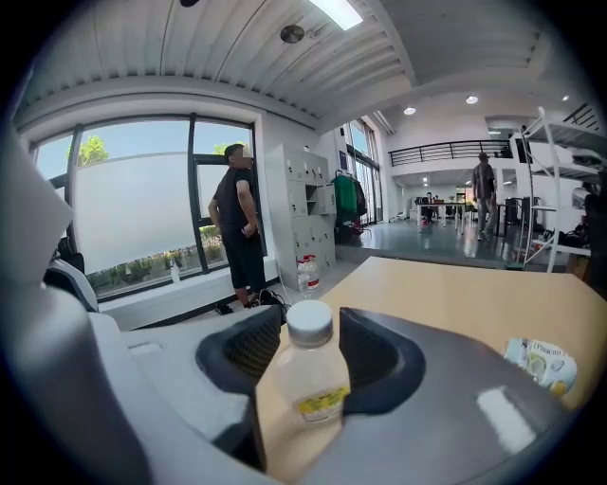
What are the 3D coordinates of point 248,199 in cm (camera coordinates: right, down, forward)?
(-42.0, -30.1, 95.2)

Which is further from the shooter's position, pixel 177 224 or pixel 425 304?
pixel 177 224

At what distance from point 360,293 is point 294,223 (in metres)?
1.32

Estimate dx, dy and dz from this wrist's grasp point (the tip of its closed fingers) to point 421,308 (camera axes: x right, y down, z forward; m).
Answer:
(0.267, 0.100, 0.155)

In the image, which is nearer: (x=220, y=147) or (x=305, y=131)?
(x=220, y=147)

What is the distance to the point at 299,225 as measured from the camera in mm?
1670

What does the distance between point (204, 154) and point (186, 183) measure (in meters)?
0.42

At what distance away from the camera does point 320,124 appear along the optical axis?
2230mm

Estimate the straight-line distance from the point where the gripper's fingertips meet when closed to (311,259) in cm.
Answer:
145.7

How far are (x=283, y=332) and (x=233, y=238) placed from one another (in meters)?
0.99

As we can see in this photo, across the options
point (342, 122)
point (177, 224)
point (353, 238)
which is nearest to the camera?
point (177, 224)

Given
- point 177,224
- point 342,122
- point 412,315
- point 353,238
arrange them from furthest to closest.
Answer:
point 353,238, point 342,122, point 177,224, point 412,315

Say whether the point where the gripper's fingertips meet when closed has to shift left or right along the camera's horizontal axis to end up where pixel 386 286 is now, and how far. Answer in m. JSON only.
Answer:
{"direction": "right", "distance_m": 0.238}

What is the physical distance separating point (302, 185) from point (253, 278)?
1.19 m

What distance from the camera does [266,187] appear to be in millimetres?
1740

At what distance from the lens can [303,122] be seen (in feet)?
6.68

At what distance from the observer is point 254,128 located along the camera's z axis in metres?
1.75

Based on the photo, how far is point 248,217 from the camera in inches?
39.31

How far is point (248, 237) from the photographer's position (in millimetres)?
1081

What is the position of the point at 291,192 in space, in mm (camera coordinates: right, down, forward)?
(-185, -550, 1553)

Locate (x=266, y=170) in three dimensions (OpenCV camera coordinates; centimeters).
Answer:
(-54.4, -91.6, 170.2)

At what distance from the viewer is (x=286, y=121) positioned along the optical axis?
1.88m

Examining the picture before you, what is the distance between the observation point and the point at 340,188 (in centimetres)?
251.1

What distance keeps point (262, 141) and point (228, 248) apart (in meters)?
1.52

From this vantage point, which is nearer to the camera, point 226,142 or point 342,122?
point 226,142

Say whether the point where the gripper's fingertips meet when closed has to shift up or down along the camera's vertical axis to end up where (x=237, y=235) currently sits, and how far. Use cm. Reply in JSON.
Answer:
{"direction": "up", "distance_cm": 10.3}

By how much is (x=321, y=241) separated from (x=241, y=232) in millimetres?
1173
